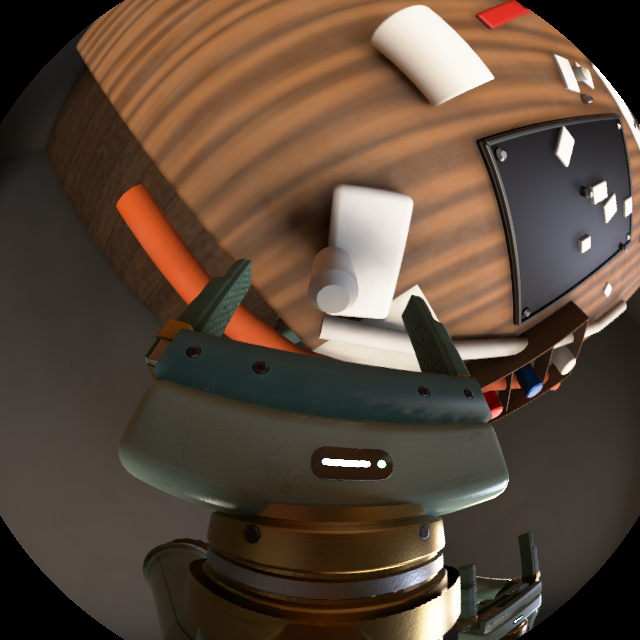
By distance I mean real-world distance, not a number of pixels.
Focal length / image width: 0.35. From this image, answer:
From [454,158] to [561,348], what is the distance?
15.45 inches

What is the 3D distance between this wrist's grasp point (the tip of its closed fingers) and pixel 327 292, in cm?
0.6

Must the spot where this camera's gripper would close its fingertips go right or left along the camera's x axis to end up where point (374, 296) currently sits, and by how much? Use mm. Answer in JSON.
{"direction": "right", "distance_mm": 45}

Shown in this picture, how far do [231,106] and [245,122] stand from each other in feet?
0.09

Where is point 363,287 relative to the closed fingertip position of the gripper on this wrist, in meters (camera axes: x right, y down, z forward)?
(0.033, -0.010, 0.059)

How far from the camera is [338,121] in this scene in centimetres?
14.7

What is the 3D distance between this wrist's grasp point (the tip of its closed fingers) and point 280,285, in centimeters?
11.6

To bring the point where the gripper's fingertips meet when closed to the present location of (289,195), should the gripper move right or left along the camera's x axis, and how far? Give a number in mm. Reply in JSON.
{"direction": "left", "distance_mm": 37}

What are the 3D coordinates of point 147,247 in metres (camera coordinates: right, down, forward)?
(-0.190, -0.080, 0.189)

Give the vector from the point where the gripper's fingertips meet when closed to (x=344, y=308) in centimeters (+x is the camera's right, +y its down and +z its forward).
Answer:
(0.9, 1.3, 0.3)

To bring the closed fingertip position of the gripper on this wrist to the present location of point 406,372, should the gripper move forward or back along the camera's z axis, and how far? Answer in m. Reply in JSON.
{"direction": "back", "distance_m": 0.082}

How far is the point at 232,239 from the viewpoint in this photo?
221mm

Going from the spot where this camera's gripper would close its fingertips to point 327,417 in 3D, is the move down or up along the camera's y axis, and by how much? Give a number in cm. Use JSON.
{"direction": "down", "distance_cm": 4.6}

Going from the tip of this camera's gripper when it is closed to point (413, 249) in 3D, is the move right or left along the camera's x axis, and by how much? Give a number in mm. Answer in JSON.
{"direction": "right", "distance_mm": 91}

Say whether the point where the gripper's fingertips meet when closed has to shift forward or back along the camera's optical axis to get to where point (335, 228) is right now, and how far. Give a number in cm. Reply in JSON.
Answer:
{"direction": "forward", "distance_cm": 2.8}

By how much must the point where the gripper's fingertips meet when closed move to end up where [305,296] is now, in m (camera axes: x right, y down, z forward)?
(-0.025, -0.006, 0.109)

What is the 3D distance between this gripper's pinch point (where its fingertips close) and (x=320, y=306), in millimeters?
15

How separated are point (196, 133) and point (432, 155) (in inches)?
9.25

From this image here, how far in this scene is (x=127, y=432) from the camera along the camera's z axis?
0.03m

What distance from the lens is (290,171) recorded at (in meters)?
0.18
